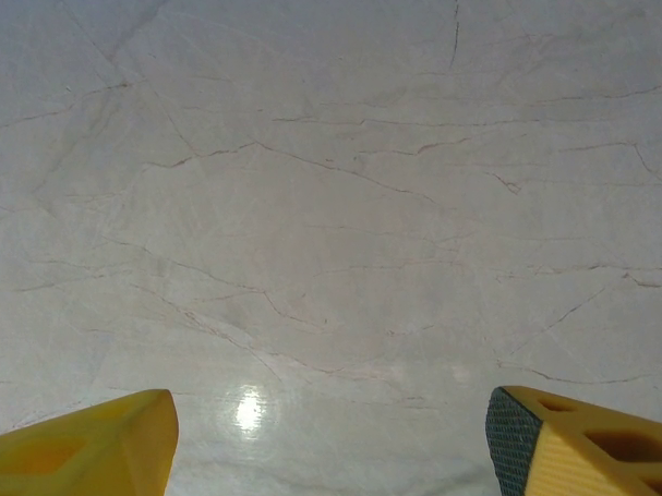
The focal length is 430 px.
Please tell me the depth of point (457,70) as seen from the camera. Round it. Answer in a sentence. Judging by eye, point (457,70) is 23 cm from the camera.
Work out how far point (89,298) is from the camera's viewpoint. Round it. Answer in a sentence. From the lens, point (89,298) is about 26 cm away.
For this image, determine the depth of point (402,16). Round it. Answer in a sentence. Along the camera's viewing axis, point (402,16) is 23 cm out.
